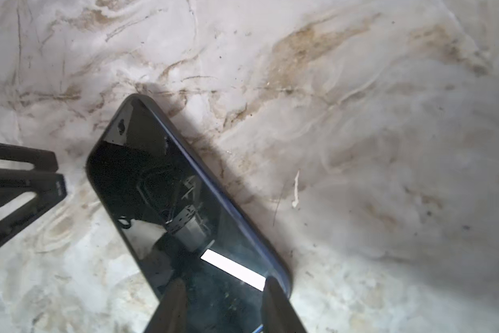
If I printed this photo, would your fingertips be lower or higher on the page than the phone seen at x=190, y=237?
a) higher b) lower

b) lower

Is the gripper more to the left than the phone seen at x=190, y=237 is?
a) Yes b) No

b) No

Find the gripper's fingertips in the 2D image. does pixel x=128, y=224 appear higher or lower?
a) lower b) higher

b) higher

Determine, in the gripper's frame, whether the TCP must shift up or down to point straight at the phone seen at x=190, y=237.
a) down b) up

a) down

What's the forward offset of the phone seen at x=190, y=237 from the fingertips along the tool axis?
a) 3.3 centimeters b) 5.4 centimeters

b) 5.4 centimeters

